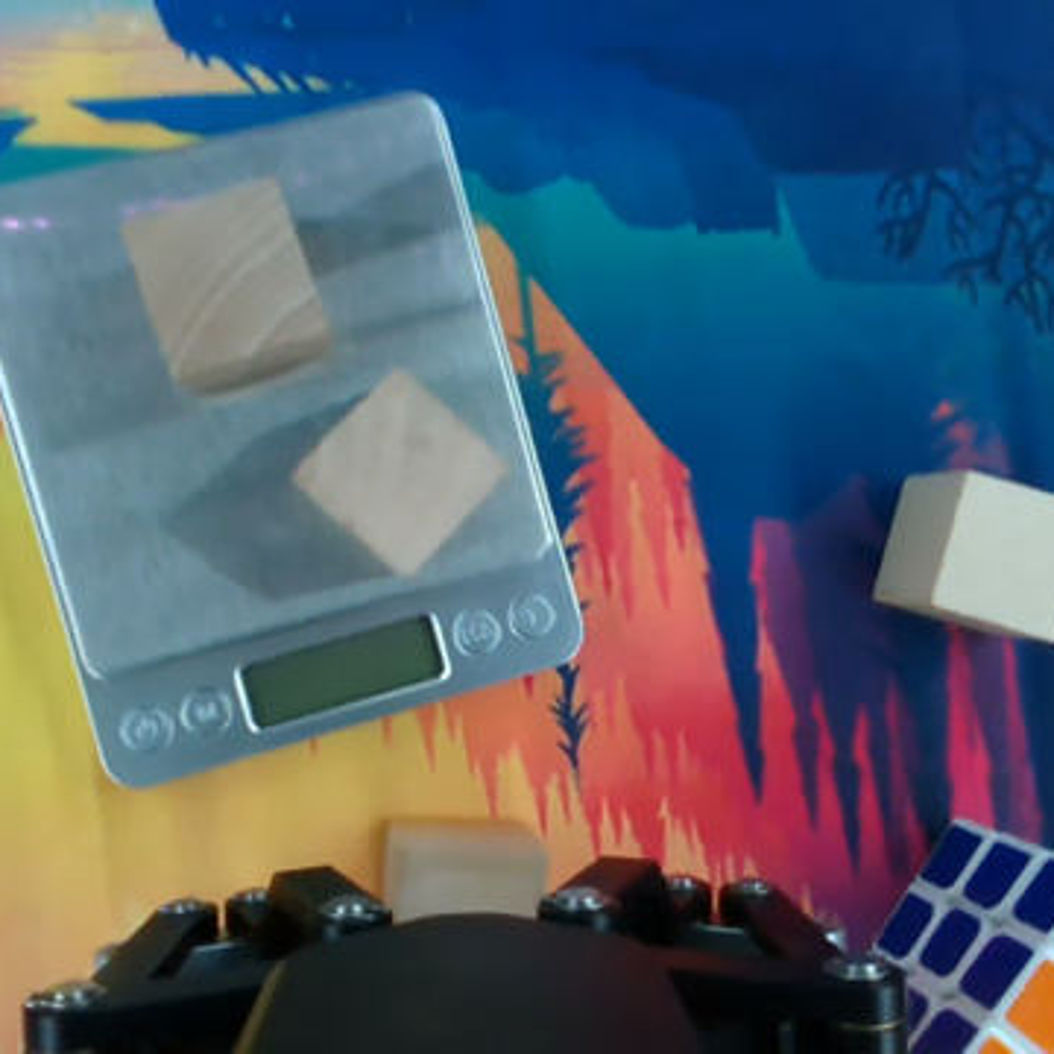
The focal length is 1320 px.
[request] will need to grip the silver scale, how wide is it
Answer in inches. Use a full sentence.
[reply] The breadth of the silver scale is about 4.0 in.
